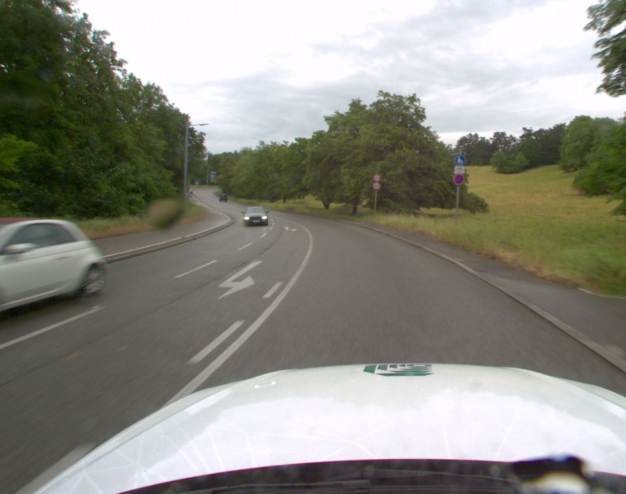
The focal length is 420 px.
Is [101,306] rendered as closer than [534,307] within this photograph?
No

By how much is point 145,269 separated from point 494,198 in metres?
63.0

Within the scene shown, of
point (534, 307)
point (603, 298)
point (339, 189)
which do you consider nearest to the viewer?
point (534, 307)

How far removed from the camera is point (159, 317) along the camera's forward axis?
6649mm

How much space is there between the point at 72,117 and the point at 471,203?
1265 inches

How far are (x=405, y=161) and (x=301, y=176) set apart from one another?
87.1 feet

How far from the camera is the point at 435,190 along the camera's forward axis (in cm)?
3394

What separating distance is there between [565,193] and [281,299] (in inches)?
2439

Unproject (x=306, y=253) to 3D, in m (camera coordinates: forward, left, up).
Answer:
(14.22, 0.10, -0.19)

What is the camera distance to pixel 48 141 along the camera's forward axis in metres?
26.6

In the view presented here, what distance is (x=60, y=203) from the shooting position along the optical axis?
84.1 ft

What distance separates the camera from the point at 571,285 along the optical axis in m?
7.19

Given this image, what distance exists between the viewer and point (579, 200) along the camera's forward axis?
45.8 metres

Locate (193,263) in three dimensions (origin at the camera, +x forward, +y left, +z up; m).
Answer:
(13.03, 3.26, -0.42)

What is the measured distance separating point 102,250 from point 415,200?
2877 cm

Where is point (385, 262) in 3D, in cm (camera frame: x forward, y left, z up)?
(1114, -200, -42)

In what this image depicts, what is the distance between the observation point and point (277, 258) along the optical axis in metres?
13.1

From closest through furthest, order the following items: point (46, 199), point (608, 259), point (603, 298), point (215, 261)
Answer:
point (603, 298)
point (608, 259)
point (215, 261)
point (46, 199)

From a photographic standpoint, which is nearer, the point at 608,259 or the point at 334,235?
the point at 608,259

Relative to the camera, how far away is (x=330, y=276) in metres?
9.40

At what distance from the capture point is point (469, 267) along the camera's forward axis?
30.8ft

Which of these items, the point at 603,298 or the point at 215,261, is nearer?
the point at 603,298

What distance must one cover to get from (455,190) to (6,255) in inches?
1308
